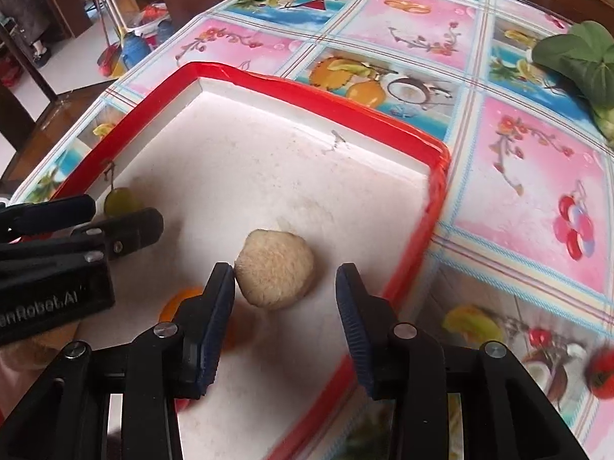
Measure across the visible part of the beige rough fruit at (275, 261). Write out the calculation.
Actual size ≈ 3.4 cm
Opposite edges: (272, 310), (278, 230)
Apparent size = sqrt((278 - 272)^2 + (310 - 230)^2) = 80 px
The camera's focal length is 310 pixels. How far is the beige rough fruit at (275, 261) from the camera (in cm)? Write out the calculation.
Depth = focal length * actual size / apparent size = 310 * 3.4 / 80 = 13.2 cm
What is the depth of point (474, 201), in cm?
15.4
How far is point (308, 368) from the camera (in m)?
0.123
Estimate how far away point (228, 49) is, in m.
0.272
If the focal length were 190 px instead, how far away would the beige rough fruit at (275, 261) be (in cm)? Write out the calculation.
Depth = focal length * actual size / apparent size = 190 * 3.4 / 80 = 8.1 cm
